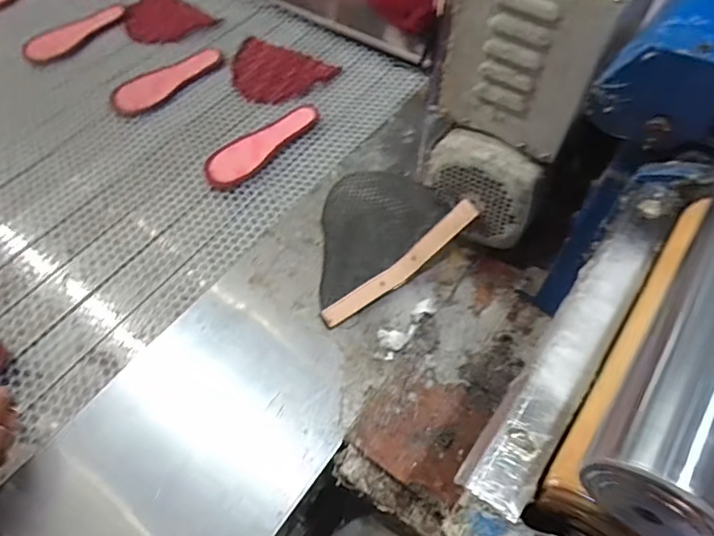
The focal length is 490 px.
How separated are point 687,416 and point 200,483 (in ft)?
1.490

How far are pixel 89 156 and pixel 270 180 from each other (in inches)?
11.22

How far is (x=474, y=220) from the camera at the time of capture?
1.906 feet

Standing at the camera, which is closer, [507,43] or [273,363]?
[507,43]

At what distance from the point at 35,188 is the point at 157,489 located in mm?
489

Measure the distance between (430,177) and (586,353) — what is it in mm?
334

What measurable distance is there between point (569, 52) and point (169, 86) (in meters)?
0.676

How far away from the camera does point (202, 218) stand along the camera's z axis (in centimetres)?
71.3

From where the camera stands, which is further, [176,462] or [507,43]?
[176,462]

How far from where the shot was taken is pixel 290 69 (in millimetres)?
898

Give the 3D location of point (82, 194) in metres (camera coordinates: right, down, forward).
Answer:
(-0.404, -0.109, 0.722)

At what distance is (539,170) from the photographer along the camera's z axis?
520 millimetres

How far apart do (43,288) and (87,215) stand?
0.386ft

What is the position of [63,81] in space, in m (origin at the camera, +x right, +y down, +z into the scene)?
(-0.502, -0.320, 0.839)

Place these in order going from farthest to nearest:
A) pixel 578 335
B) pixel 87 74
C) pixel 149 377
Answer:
1. pixel 87 74
2. pixel 149 377
3. pixel 578 335

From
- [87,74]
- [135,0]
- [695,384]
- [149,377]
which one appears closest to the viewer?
[695,384]

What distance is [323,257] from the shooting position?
0.636m

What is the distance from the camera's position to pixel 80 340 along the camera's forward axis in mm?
618

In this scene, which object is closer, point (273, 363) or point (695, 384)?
point (695, 384)

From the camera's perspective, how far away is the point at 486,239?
595 millimetres

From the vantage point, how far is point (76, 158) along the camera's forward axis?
75.9 cm

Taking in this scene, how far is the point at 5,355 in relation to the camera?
0.585 m

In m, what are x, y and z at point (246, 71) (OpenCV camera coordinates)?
(-0.199, -0.354, 0.885)
